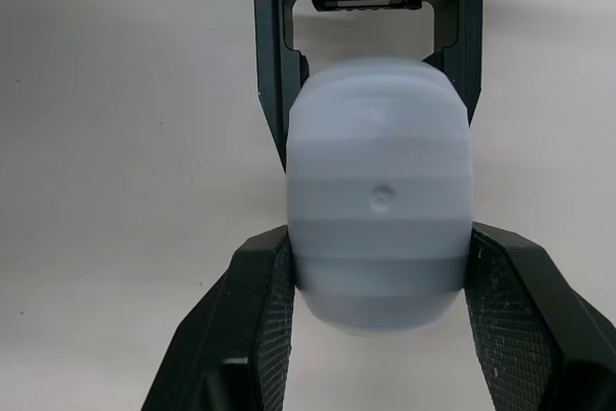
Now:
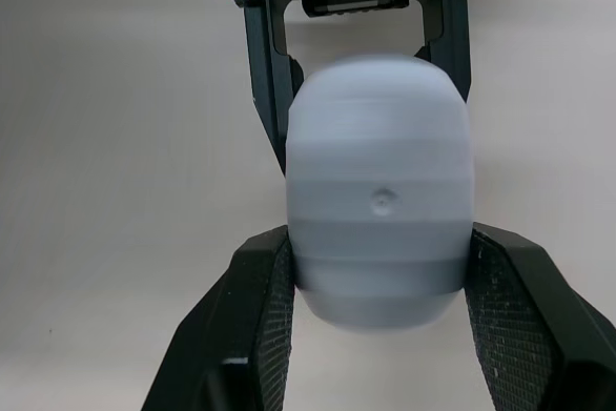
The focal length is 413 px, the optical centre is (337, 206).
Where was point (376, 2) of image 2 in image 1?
[388, 1]
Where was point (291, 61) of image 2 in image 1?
[301, 57]
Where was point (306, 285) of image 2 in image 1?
on the gripper
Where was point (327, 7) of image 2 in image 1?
[337, 3]
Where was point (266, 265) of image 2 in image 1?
on the gripper
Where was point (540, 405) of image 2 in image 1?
on the gripper
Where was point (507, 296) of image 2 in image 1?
on the gripper
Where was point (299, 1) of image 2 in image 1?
out of view
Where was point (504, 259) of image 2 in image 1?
on the gripper
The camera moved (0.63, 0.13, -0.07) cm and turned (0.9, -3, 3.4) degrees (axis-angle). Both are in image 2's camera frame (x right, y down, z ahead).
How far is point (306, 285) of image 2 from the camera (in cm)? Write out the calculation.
Match in image 1: it moves with the camera, so can't triangulate
Depth by eye ≈ 9.0 cm
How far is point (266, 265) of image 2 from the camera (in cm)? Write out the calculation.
Match in image 1: it moves with the camera, so can't triangulate
Depth by eye ≈ 7.4 cm
